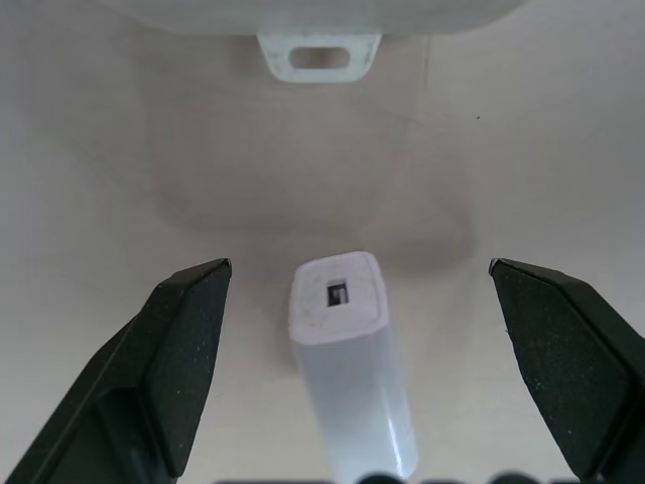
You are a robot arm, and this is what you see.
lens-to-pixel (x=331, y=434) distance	87 millimeters
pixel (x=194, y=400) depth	77 millimeters
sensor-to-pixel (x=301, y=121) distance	99 millimeters
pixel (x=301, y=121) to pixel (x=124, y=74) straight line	43 millimeters
